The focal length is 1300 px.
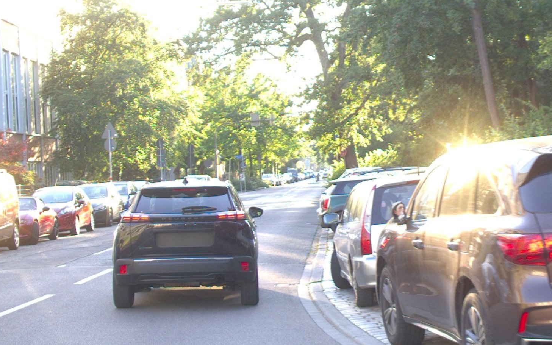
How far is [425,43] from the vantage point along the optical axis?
99.7 ft

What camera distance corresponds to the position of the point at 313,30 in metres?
78.5

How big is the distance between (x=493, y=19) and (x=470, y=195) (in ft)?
84.7

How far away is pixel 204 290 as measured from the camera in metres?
15.3

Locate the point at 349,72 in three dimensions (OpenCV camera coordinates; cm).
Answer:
(421, -570, 7410)

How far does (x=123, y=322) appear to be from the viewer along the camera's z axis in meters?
14.5

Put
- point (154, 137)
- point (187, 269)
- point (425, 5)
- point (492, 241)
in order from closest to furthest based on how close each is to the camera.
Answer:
point (492, 241) < point (187, 269) < point (425, 5) < point (154, 137)

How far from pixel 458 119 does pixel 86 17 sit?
2874cm

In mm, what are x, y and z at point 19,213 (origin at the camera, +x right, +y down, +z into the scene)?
(-5971, 936, 30290)

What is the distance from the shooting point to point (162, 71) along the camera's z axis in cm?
7803

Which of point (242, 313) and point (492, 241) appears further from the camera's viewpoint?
point (242, 313)

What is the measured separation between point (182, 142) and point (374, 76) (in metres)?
12.1

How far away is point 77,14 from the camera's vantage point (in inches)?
3055

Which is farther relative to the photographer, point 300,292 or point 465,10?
point 465,10

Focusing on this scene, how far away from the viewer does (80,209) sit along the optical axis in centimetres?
3800

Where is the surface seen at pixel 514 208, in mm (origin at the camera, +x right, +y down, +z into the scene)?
(1489, 225, 8078)

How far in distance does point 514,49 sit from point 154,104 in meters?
41.3

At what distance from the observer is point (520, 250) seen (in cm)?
793

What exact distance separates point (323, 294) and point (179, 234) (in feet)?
10.1

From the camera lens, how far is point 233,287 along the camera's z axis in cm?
1578

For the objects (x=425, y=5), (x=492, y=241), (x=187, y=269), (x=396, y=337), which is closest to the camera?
(x=492, y=241)

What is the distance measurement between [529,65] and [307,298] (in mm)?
20183
